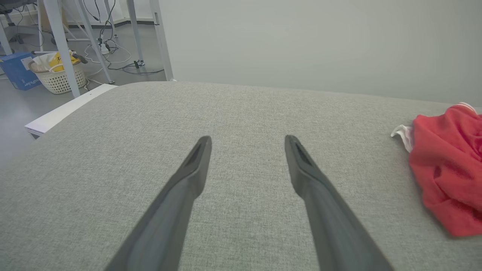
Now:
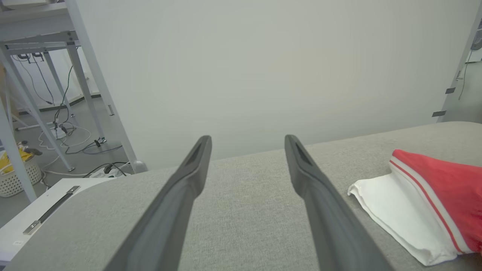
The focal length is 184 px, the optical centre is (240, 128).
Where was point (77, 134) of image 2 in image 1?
[118, 54]
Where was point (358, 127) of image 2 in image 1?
[410, 98]
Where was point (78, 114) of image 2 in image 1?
[121, 36]
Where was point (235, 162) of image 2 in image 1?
[272, 89]
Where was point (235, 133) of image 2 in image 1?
[274, 71]
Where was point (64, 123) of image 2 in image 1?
[109, 41]
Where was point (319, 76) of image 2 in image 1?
[389, 24]
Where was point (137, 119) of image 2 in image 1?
[180, 33]
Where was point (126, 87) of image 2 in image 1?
out of view
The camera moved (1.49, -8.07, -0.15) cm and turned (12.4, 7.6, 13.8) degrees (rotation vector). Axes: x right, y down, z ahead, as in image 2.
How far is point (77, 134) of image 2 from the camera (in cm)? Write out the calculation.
Same point in image 1: (118, 54)
Lens distortion: too large to triangulate
Estimated depth ≈ 155.9 cm
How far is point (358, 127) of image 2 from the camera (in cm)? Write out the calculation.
Same point in image 1: (410, 98)
Lens distortion: too large to triangulate
Estimated depth ≈ 67.3 cm
